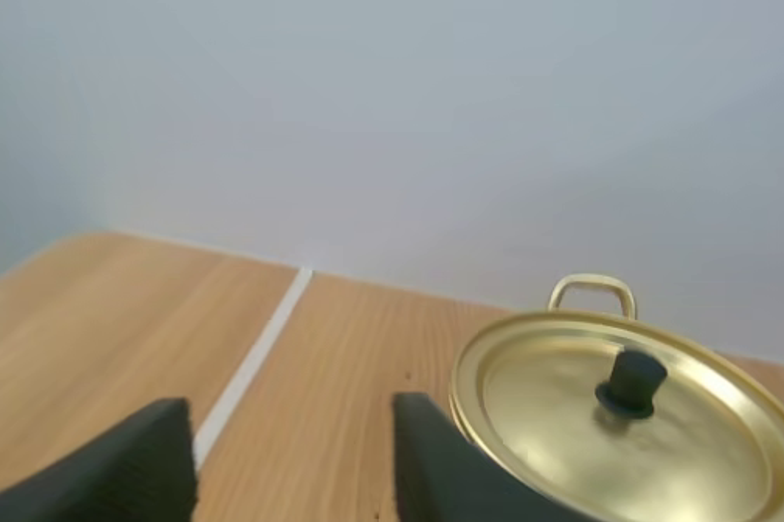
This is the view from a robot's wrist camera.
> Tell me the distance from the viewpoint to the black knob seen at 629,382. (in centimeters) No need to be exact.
28cm.
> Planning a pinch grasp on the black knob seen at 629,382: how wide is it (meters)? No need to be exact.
0.02m.
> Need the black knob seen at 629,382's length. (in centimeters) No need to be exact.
3cm.
